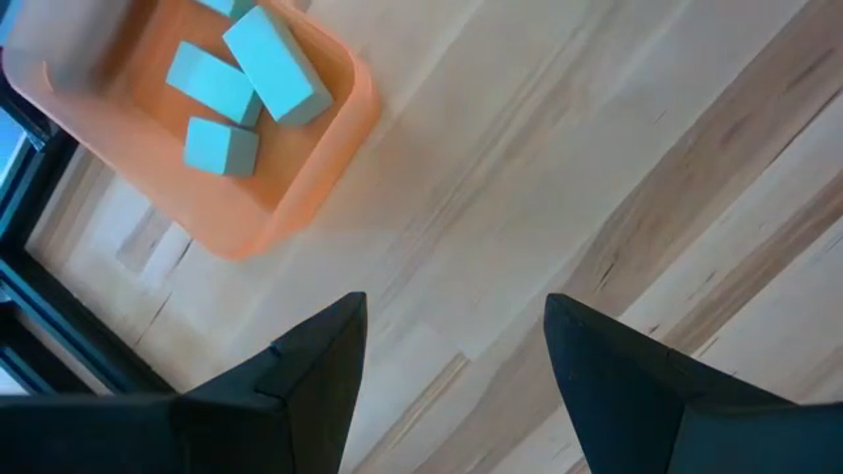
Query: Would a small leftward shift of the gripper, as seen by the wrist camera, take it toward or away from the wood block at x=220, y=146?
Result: Toward
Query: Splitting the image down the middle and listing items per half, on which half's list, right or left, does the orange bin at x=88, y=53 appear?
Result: Left
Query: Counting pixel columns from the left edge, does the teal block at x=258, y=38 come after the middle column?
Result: No
